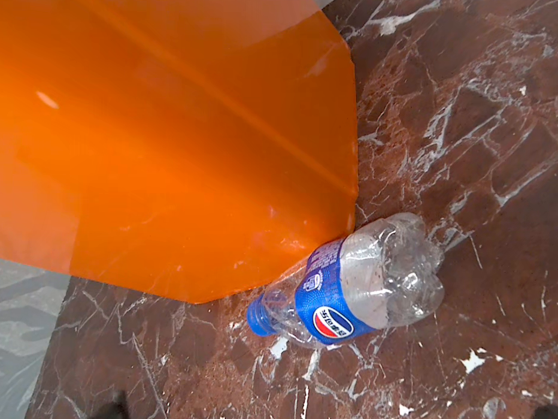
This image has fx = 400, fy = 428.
Comparing the orange bin seen at 112,108 and the spot at 251,372, the more distant object is the spot at 251,372.
Taking depth into account, the spot at 93,41 and the orange bin seen at 112,108 are 2.8 centimetres apart.
Comparing the spot at 515,75 with the spot at 93,41, the nearer to the camera is the spot at 93,41.
As for the spot at 521,379 and the spot at 428,230, the farther away is the spot at 428,230.
The photo places the spot at 267,34 at a depth of 28.9 centimetres.
The direct distance between the spot at 428,230 and the spot at 267,34 works out to 17.3 centimetres.
